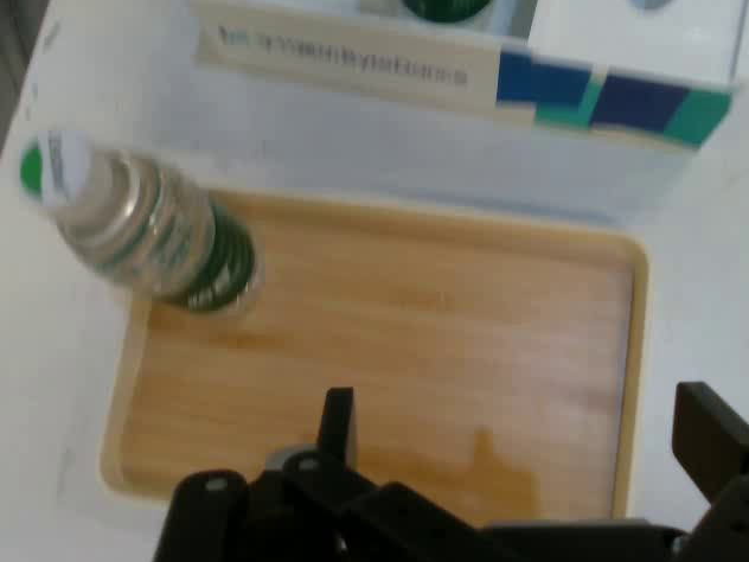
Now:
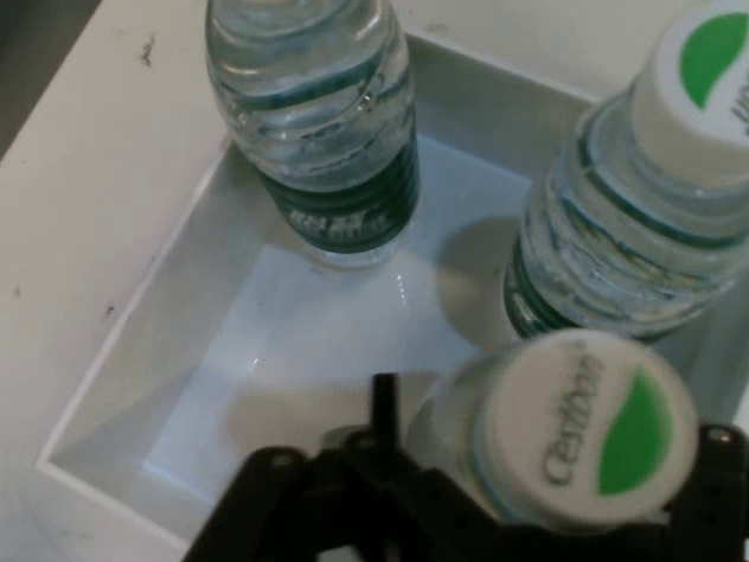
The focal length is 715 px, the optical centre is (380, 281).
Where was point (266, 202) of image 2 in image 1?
out of view
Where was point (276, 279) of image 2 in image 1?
out of view
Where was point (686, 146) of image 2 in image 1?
out of view
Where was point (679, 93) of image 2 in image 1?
out of view
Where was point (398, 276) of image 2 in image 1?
out of view
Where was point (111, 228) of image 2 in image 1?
out of view
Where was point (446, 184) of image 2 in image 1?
out of view
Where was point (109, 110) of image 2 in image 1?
out of view
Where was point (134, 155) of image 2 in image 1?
out of view
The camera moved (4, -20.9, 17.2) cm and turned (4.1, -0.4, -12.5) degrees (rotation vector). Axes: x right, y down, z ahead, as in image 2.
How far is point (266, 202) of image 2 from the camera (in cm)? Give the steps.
Match in image 1: out of view, so can't triangulate
Depth by eye ≈ 31.3 cm
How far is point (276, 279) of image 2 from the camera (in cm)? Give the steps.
Match in image 1: out of view, so can't triangulate
Depth by eye ≈ 32.8 cm
